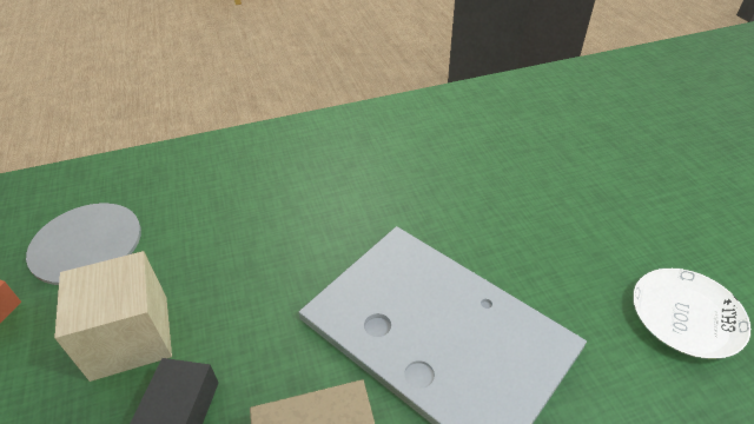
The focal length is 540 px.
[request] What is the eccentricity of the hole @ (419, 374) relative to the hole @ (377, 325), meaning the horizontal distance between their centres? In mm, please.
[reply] 51 millimetres
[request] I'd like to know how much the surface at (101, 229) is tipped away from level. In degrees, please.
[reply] 0 degrees
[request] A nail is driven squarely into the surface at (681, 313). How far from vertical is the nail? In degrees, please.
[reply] 0 degrees
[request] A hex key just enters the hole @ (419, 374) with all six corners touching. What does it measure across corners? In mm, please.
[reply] 21 millimetres
